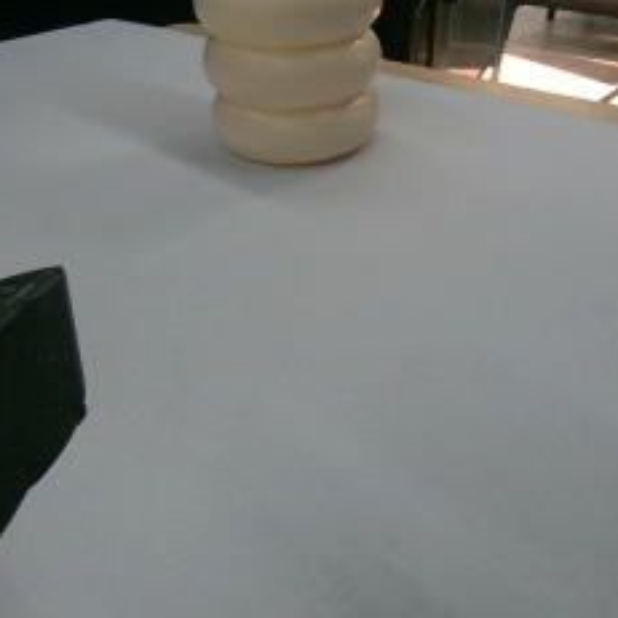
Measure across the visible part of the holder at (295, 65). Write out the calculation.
True span ≈ 9.5 cm
Opposite edges: (204, 70), (375, 70)
Span in the image = 375 - 204 = 171 px
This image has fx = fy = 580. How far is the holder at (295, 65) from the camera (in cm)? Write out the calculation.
Distance = focal length × true span / span in the image = 580 × 9.5 / 171 = 32.2 cm
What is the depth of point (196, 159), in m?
0.350
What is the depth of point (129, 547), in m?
0.152
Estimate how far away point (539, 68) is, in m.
2.901
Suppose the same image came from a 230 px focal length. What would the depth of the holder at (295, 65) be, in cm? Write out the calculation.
Distance = focal length × true span / span in the image = 230 × 9.5 / 171 = 12.8 cm
